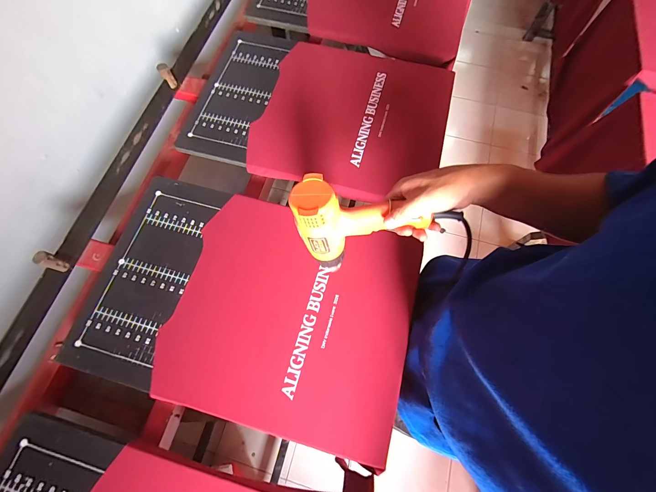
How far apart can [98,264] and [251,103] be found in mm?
503

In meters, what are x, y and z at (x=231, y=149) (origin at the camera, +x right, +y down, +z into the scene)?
(-0.223, -0.223, 0.689)

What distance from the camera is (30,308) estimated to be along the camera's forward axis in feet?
1.842

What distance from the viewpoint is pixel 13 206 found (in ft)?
1.985

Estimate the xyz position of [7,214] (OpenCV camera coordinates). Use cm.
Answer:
(-64.5, -6.4, 59.8)

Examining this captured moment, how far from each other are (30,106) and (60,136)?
6.6 cm

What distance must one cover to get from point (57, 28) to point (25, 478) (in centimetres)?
81.0

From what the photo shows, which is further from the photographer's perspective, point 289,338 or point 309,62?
point 309,62

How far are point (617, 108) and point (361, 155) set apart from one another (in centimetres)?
71.3

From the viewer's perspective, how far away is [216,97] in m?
0.748

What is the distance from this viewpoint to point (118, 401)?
0.621m

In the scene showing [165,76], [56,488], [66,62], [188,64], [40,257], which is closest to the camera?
[56,488]

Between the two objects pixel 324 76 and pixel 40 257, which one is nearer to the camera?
pixel 40 257

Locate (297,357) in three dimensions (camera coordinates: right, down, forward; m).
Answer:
(-0.054, 0.198, 0.530)

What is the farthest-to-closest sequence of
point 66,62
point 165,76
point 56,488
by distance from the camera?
1. point 165,76
2. point 66,62
3. point 56,488

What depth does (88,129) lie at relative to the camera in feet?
2.201

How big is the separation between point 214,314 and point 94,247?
31.5 centimetres

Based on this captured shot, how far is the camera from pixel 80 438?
1.610 ft

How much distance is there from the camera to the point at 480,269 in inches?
15.68

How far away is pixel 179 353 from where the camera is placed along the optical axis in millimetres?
533

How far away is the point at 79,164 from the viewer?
677 mm

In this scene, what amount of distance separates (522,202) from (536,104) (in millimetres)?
1999

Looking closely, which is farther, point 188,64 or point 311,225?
point 188,64
